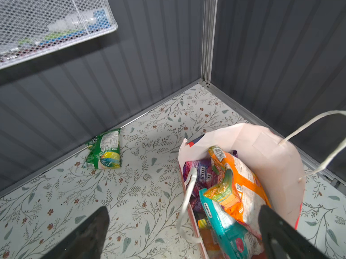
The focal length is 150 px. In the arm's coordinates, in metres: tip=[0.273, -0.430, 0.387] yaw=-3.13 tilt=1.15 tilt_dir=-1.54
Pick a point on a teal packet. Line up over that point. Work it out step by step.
Teal packet: at (225, 228)
Going straight down, the gripper lands at: (189, 247)
Offset right in the image ≈ 0.058 m
Offset up in the image ≈ 0.012 m
Image right, in the arm's axes = (cos(yaw), sin(yaw)) = (cos(-3.13), sin(-3.13)) = (-1.000, -0.012)
Image up, in the arm's axes = (-sin(yaw), cos(yaw)) = (0.012, -1.000)
Move = offset right * image right + offset up * image up = 0.058 * (-1.000, -0.012) + 0.012 * (0.012, -1.000) = (-0.058, -0.013) m
Goal = tip + move = (0.273, -0.430) + (-0.058, -0.013) = (0.215, -0.443) m
Distance to move = sqrt((-0.058)^2 + (-0.013)^2) = 0.059 m
Already lined up (within 0.02 m)? 0.059 >= 0.02, so no
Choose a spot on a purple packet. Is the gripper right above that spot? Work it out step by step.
Purple packet: at (200, 173)
Going straight down, the gripper lands at: (189, 247)
Offset right in the image ≈ 0.027 m
Offset up in the image ≈ 0.100 m
Image right, in the arm's axes = (cos(yaw), sin(yaw)) = (cos(-3.13), sin(-3.13)) = (-1.000, -0.012)
Image up, in the arm's axes = (-sin(yaw), cos(yaw)) = (0.012, -1.000)
Move = offset right * image right + offset up * image up = 0.027 * (-1.000, -0.012) + 0.100 * (0.012, -1.000) = (-0.026, -0.100) m
Goal = tip + move = (0.273, -0.430) + (-0.026, -0.100) = (0.247, -0.530) m
Distance to move = sqrt((-0.026)^2 + (-0.100)^2) = 0.103 m
Lined up (within 0.02 m)? 0.103 >= 0.02, so no
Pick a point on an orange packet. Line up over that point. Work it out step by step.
Orange packet: at (242, 186)
Going straight down, the gripper lands at: (189, 247)
Offset right in the image ≈ 0.089 m
Offset up in the image ≈ 0.063 m
Image right, in the arm's axes = (cos(yaw), sin(yaw)) = (cos(-3.13), sin(-3.13)) = (-1.000, -0.012)
Image up, in the arm's axes = (-sin(yaw), cos(yaw)) = (0.012, -1.000)
Move = offset right * image right + offset up * image up = 0.089 * (-1.000, -0.012) + 0.063 * (0.012, -1.000) = (-0.088, -0.064) m
Goal = tip + move = (0.273, -0.430) + (-0.088, -0.064) = (0.185, -0.494) m
Distance to move = sqrt((-0.088)^2 + (-0.064)^2) = 0.109 m
Already lined up (within 0.02 m)? 0.109 >= 0.02, so no
